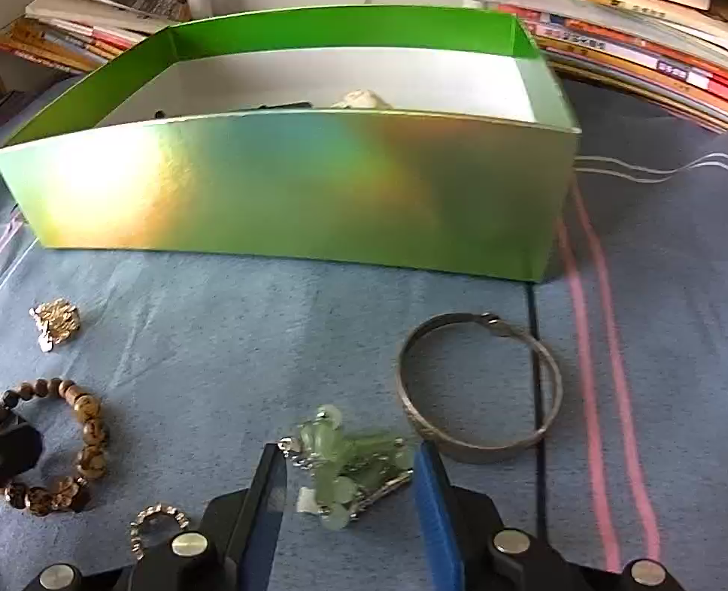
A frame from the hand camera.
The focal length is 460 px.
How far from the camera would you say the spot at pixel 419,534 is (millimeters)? 123 mm or so.
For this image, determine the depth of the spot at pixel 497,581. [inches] The depth is 2.6 in.
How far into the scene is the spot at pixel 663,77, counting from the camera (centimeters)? The camera is 30.3 cm from the spot at pixel 663,77.
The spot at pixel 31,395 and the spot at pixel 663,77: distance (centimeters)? They're about 48.1 cm apart.
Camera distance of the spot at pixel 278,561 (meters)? The camera is 0.118 m from the spot at pixel 278,561.
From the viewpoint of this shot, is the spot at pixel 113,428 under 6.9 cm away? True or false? false
